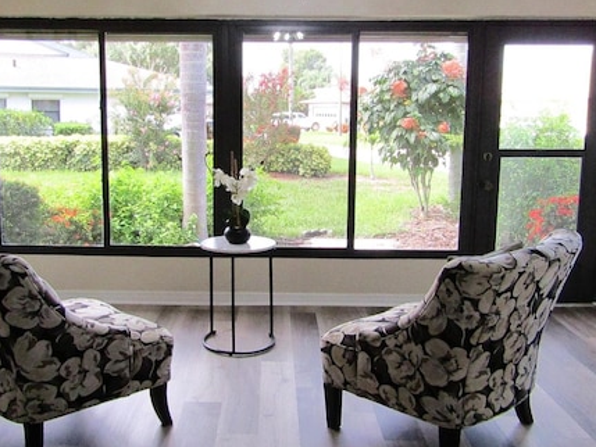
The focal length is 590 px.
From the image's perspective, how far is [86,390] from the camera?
2473 mm

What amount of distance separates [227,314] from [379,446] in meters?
2.00

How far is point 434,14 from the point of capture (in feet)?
14.1

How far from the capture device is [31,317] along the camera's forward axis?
88.2 inches

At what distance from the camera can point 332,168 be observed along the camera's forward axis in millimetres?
4558

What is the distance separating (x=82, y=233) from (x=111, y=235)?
238mm

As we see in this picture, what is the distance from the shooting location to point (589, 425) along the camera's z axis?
294cm

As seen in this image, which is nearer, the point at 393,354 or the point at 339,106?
the point at 393,354

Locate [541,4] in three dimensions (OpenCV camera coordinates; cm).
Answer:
(174, -157, 429)

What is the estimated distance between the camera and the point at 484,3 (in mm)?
4277

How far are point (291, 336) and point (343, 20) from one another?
2.31 metres

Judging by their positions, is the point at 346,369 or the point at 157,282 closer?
the point at 346,369

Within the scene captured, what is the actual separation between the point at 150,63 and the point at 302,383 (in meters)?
2.63

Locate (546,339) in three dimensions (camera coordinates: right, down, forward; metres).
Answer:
(1.65, 0.77, 4.05)

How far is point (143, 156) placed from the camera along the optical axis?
4.49 meters

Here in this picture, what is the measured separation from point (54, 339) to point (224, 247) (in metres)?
1.43

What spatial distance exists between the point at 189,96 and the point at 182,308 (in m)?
1.62

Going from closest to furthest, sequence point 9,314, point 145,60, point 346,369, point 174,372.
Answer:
1. point 9,314
2. point 346,369
3. point 174,372
4. point 145,60

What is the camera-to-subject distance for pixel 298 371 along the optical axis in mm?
3455

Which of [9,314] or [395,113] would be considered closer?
[9,314]

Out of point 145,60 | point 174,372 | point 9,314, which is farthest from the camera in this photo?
point 145,60

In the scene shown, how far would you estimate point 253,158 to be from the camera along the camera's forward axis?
14.8 feet

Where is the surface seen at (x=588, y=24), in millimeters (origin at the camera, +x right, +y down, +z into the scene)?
(2133, -1471, 4439)
